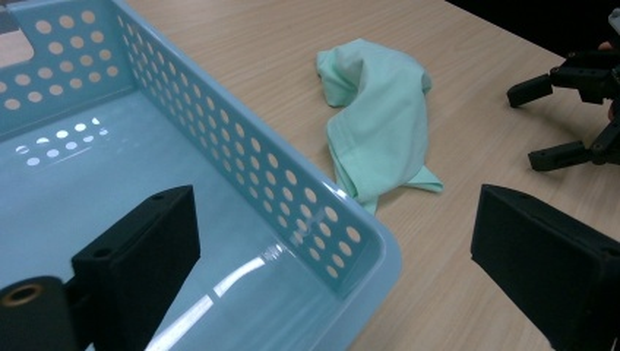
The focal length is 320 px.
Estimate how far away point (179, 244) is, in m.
0.085
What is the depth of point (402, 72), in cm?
25.5
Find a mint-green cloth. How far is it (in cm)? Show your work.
Location: (375, 81)
Endpoints: (326, 132), (426, 117)
Size in pixels = √((426 - 326)² + (132 - 117)²) = 101 px
Real size ≈ 8.2 cm
Depth = focal length × real size / size in pixels = 320 × 8.2 / 101 = 26.0 cm
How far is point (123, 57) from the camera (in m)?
0.275
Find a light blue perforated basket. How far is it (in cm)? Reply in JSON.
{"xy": [123, 126], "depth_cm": 26.8}
